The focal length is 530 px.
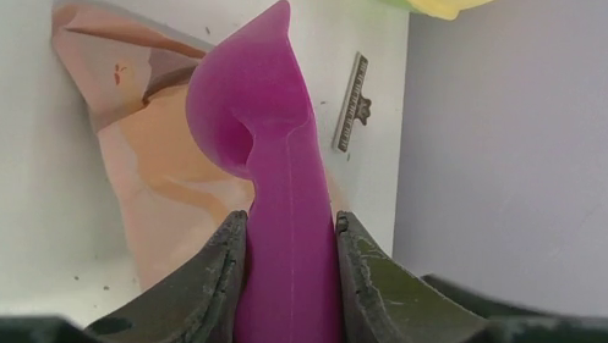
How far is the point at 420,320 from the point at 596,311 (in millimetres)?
870

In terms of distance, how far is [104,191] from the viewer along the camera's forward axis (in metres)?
0.359

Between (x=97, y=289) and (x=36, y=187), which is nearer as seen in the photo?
(x=36, y=187)

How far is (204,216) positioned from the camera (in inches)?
11.82

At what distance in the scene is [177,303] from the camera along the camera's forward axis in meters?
0.082

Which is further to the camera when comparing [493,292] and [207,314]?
[493,292]

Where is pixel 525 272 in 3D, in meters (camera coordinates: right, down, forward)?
(0.358, 0.164, 0.856)

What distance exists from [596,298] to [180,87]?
748 mm

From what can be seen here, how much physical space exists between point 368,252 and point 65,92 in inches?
11.07

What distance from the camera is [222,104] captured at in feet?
0.592

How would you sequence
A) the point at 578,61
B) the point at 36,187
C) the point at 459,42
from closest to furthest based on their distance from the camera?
1. the point at 36,187
2. the point at 578,61
3. the point at 459,42

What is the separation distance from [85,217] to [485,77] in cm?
74.2

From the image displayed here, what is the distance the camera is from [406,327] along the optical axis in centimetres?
6.9

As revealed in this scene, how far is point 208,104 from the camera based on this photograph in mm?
183

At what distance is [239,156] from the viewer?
178mm

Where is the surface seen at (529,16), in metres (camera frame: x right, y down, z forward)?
(0.375, -0.259, 0.869)

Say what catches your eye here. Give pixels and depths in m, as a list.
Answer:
- magenta scoop (248, 105): 0.176 m

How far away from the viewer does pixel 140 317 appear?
0.075m
